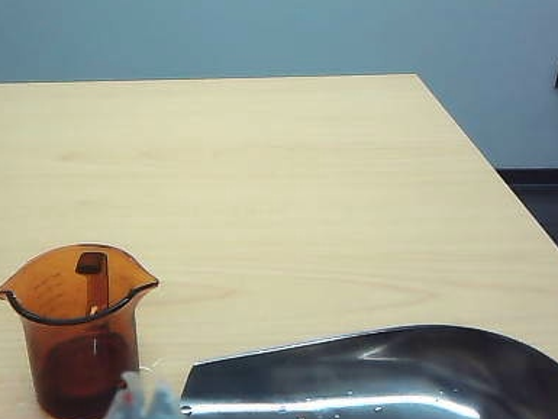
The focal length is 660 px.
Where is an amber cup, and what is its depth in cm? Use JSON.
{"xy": [78, 328], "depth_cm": 27.9}
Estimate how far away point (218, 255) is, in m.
0.421
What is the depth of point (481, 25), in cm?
178.9
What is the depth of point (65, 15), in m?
1.691
